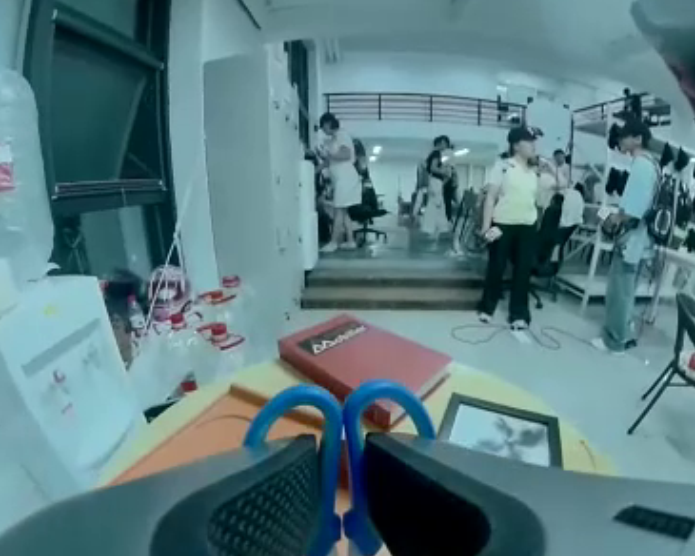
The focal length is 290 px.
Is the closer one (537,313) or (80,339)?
(80,339)

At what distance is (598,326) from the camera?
6.787 feet

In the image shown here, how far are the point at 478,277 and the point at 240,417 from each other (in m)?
2.767

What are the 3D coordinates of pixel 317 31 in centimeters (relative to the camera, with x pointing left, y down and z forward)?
(26.0, -237.9, 232.2)

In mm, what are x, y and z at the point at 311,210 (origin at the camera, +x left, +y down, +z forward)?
(338, -645, 2694)

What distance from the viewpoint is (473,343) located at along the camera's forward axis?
1.919 metres

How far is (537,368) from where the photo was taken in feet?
5.306

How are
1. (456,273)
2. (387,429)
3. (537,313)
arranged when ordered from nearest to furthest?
(387,429) → (537,313) → (456,273)

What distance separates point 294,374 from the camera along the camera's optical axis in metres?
0.449

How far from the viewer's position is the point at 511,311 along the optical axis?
218.5cm

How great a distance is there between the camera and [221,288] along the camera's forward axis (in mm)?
1578

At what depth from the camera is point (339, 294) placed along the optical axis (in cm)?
249.7

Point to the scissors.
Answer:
(343,471)

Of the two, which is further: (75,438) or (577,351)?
(577,351)

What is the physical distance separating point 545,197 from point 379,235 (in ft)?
7.858

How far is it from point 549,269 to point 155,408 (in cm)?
313.4

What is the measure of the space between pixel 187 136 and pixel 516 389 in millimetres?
1948

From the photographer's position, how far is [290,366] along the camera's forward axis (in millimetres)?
468
